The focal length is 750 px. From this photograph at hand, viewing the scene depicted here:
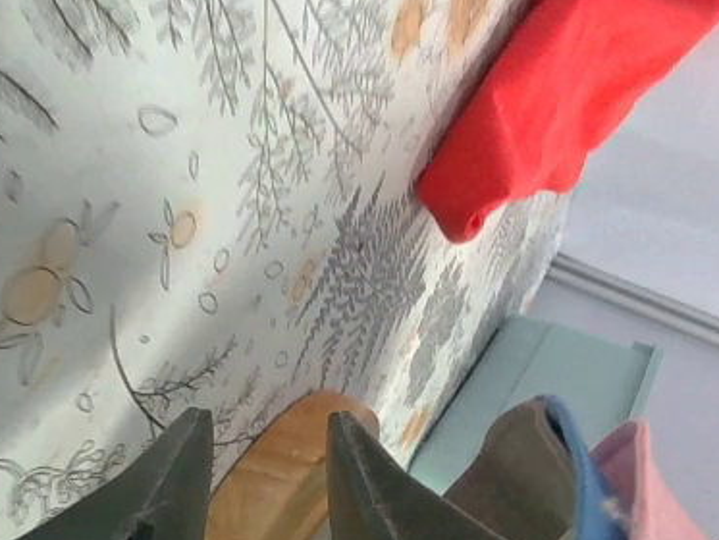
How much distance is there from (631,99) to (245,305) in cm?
31.7

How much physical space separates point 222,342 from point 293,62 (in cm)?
7.4

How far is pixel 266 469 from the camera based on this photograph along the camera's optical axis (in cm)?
24.4

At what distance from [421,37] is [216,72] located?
110mm

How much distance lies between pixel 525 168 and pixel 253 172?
0.169 meters

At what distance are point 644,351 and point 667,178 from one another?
17.1 centimetres

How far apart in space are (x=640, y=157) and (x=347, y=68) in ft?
2.008

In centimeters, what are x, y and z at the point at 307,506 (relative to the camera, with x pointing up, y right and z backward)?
(-8.0, -1.8, -24.7)

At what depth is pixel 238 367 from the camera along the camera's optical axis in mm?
215

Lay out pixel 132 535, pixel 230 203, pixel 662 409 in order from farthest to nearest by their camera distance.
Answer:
pixel 662 409 → pixel 230 203 → pixel 132 535

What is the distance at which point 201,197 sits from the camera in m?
0.161

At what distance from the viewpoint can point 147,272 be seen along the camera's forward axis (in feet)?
0.500

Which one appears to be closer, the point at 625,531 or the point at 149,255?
the point at 149,255

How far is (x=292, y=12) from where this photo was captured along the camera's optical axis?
0.165 m

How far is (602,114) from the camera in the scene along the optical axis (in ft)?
1.452

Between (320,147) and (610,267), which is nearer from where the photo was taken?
(320,147)

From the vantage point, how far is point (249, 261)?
194mm

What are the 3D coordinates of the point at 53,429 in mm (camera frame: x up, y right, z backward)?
(-32, -61, -143)

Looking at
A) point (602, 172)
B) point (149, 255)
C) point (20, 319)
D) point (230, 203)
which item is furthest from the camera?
point (602, 172)

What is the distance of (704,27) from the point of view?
15.89 inches

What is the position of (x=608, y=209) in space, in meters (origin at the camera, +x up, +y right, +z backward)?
(0.066, 0.274, -0.870)

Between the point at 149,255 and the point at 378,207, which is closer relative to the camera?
the point at 149,255

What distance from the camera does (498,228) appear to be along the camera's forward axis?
1.685 feet
